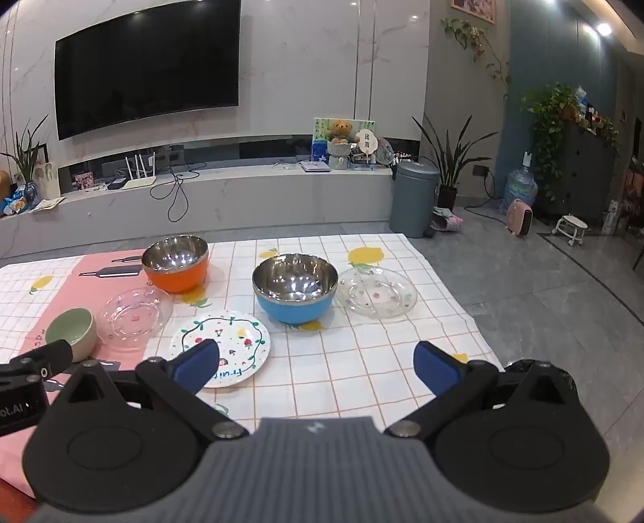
Determine whether the surface at (417, 211) or the surface at (564, 201) is closer to the camera. -> surface at (417, 211)
The surface at (509, 63) is how far from the camera? Use m. A rough figure will do. Leave out the unit. -> 1.5
I need to know if the surface at (484, 300) is closer than 2 m to the camera. Yes or no? -> Yes.
What's the range from the camera to the surface at (384, 141)? Use m. A rough figure will do. Leave out the unit. -> 1.8
How far from the camera would you say the surface at (86, 165) is? Use m. A rough figure will do. Leave out the unit. -> 1.5
depth of the surface at (236, 236)
Use m. A rough figure will do. Leave out the unit. -> 1.6
Please give distance of the surface at (384, 141) from the surface at (236, 236). Use m. A rough figure will do. Leave out the unit. -> 1.1
